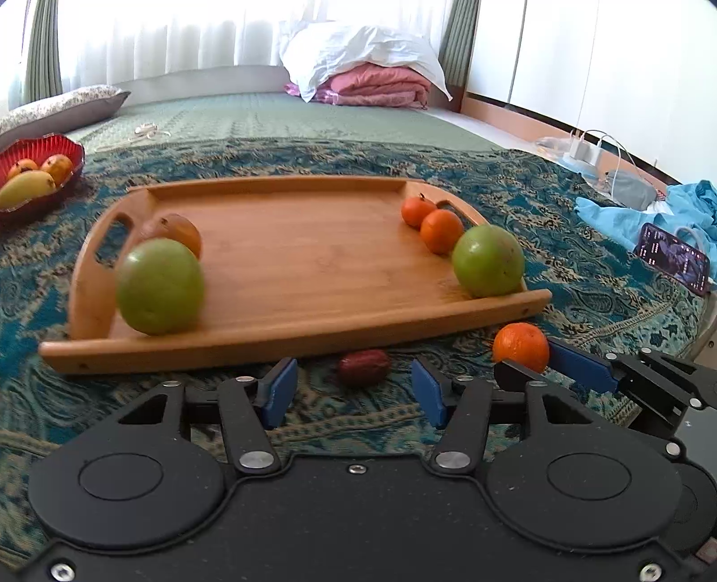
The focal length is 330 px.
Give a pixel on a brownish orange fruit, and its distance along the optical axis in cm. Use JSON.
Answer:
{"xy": [177, 231], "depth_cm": 21.2}

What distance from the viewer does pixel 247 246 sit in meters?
0.282

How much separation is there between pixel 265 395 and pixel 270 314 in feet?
0.434

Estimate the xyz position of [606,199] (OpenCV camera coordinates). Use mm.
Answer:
(578, -195, 601)

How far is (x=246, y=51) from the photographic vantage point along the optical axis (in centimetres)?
128.3

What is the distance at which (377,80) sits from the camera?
1236 mm

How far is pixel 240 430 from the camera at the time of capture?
0.070 meters

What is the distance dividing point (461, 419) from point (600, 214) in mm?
605

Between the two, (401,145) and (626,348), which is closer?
(626,348)

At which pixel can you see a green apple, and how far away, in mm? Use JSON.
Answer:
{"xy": [488, 261], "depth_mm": 234}

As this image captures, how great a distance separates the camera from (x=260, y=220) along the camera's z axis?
0.320m

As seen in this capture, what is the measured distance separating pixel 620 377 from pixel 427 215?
0.222 metres

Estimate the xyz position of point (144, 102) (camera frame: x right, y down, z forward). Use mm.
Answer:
(-1070, -908, 1245)

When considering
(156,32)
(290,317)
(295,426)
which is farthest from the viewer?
(156,32)

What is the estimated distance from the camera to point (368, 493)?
52mm

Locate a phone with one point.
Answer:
(675, 262)

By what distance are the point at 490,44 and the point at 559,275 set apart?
1608 millimetres

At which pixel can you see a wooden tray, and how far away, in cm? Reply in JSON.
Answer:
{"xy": [305, 251], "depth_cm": 28.7}

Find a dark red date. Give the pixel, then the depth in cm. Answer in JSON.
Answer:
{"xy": [363, 366], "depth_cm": 18.4}

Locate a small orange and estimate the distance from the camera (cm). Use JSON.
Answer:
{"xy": [520, 347], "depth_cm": 17.3}

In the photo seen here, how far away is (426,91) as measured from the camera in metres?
1.359

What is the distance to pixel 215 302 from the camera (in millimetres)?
221

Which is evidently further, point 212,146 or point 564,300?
point 212,146
